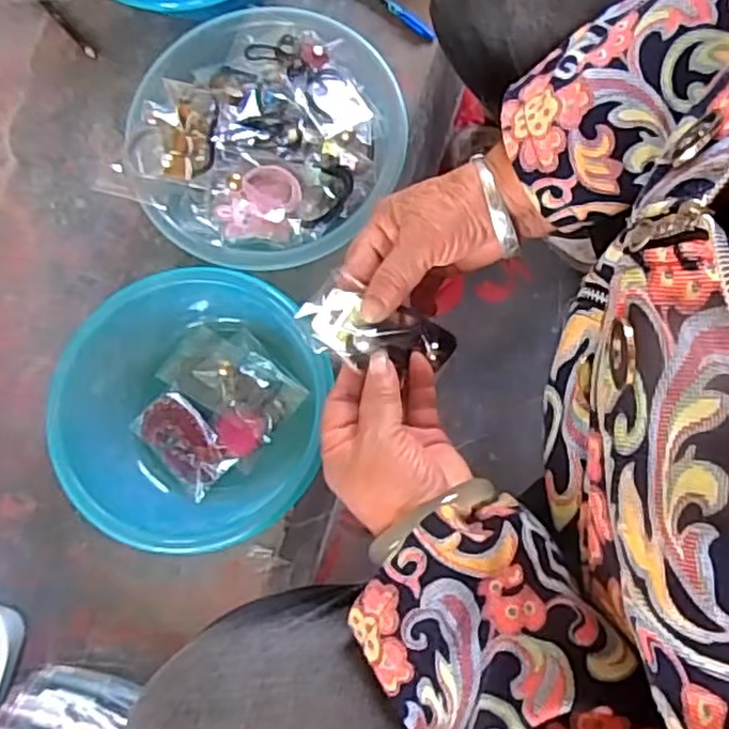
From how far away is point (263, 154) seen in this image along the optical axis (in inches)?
25.79

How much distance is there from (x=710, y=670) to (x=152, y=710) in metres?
0.300

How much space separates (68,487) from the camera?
2.048 feet

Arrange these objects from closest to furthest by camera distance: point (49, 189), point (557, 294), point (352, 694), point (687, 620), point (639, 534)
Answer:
point (687, 620) < point (639, 534) < point (352, 694) < point (49, 189) < point (557, 294)

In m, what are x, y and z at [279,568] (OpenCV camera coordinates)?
(-0.067, 0.177, 0.671)

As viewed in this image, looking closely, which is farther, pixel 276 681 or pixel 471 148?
pixel 471 148

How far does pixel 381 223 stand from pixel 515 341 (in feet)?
1.484

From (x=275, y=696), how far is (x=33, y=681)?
350 mm

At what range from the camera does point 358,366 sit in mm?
431

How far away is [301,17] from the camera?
26.14 inches

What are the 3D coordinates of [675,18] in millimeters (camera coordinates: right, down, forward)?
(159, -177, 333)

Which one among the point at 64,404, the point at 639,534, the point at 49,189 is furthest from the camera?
the point at 49,189

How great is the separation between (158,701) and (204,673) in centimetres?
2.4

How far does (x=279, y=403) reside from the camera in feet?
2.202

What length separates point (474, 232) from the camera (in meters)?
0.404

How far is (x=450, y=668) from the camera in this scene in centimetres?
33.9

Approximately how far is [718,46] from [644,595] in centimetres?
27.0

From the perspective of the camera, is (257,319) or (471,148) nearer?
(257,319)

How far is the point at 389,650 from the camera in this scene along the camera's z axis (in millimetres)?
368

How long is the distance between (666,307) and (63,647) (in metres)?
0.655

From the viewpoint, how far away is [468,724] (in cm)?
32.8

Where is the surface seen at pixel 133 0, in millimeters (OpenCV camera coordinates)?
(-204, -336, 686)

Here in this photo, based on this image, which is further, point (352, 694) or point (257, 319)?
point (257, 319)
